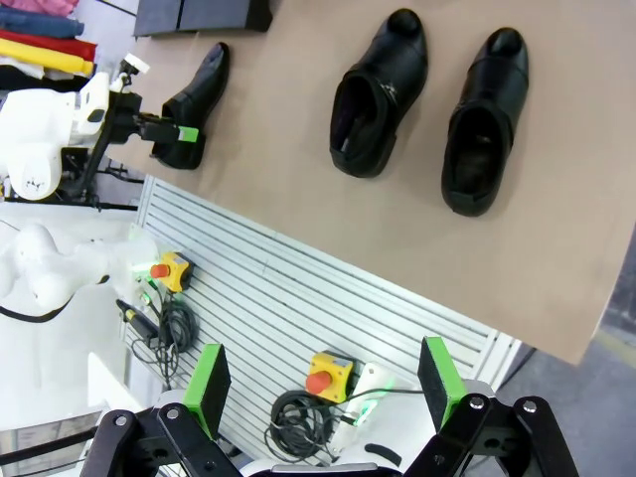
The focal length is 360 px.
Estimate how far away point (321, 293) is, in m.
0.719
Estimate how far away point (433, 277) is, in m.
0.481
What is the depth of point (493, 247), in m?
0.440
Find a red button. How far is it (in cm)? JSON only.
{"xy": [319, 382], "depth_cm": 62.1}
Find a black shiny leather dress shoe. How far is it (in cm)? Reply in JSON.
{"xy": [189, 108], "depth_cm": 61.2}
